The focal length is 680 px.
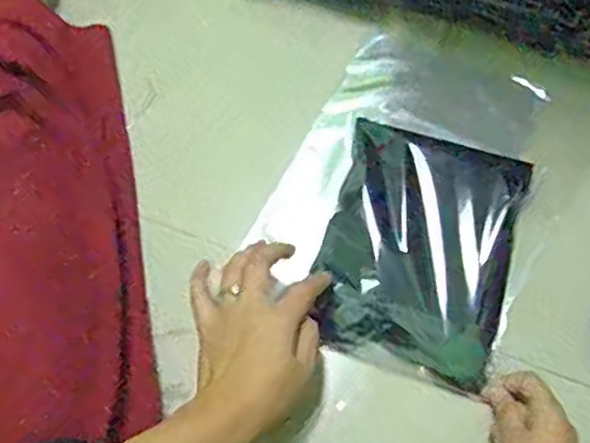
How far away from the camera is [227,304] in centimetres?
48.3

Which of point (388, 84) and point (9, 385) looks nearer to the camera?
point (9, 385)

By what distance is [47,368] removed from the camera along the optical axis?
18.22 inches

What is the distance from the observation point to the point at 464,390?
51.4 cm

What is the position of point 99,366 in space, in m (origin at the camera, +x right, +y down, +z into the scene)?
(-0.139, 0.103, 0.496)

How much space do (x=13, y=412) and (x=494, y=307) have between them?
346mm

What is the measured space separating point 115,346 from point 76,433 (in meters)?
0.080

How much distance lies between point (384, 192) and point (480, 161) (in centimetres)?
8.7

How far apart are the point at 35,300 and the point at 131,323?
0.268 ft

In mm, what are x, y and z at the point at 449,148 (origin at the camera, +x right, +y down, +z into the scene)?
(130, -61, 562)

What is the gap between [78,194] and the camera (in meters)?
0.564

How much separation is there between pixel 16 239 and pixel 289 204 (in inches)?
8.46

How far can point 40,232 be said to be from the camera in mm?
516

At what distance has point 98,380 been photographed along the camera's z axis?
19.24 inches

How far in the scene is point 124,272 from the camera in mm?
560

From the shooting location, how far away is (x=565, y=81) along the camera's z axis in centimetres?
59.0

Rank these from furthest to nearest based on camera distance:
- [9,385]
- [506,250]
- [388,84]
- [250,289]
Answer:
[388,84] > [506,250] > [250,289] > [9,385]

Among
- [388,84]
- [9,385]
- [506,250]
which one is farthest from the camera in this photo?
[388,84]

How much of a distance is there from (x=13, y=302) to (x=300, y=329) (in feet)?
0.632

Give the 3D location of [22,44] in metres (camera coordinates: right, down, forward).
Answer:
(-0.225, -0.147, 0.578)

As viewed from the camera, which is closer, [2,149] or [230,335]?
[230,335]

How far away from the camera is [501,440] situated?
1.536 feet
